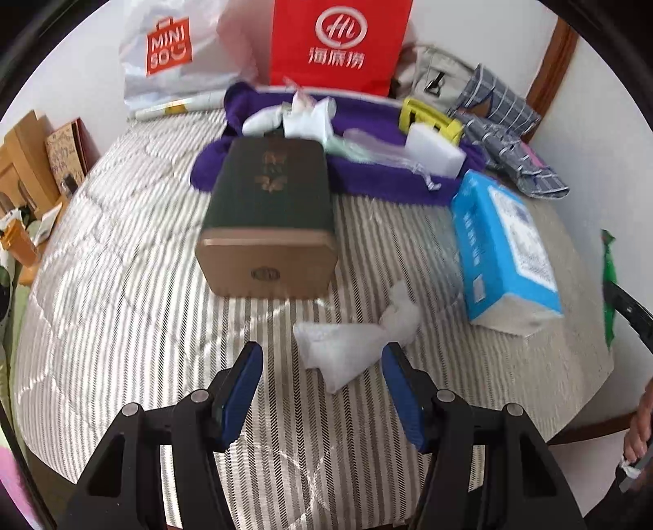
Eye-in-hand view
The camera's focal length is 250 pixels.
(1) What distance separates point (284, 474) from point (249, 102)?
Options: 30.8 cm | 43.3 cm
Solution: 43.3 cm
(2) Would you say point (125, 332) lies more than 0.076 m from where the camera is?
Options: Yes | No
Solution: Yes
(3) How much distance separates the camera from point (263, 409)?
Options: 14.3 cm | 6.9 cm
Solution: 14.3 cm
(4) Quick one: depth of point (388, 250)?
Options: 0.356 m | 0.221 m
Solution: 0.221 m
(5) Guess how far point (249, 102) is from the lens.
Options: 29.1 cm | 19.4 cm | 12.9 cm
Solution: 29.1 cm
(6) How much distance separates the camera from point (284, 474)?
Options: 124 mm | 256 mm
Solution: 124 mm
